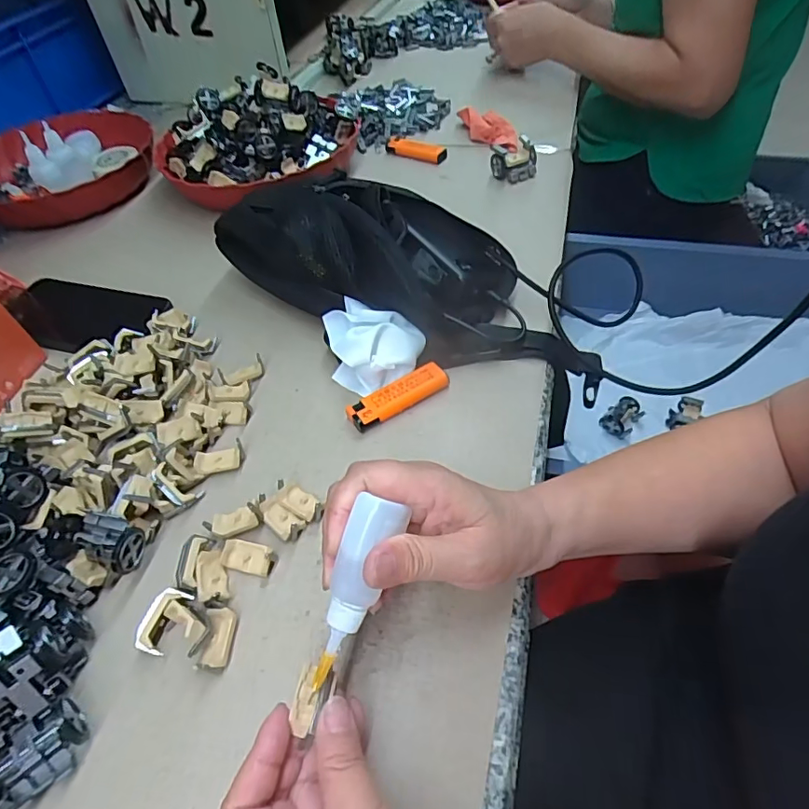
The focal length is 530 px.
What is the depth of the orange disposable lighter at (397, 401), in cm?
40.1
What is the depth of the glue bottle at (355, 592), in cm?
24.2
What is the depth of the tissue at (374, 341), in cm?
42.7
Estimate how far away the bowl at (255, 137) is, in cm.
64.9
